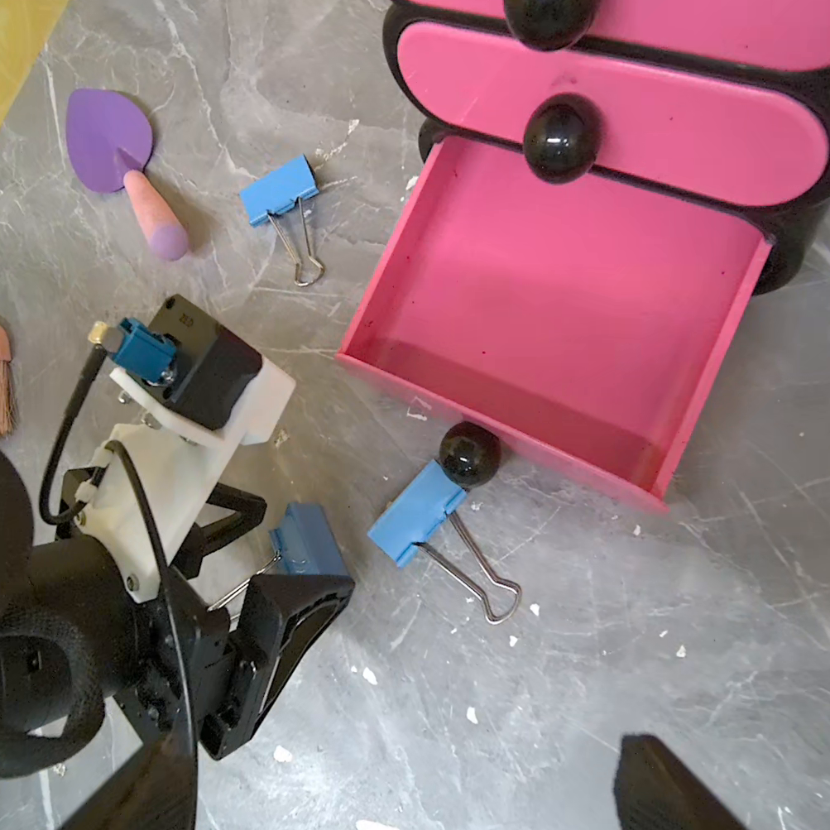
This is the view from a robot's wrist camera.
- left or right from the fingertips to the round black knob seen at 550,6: right
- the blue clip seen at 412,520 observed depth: 29 cm
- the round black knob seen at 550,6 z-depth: 17 cm
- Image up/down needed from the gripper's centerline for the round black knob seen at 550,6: up
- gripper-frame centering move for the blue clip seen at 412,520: right: 1 cm / down: 7 cm
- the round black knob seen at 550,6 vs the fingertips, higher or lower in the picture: higher
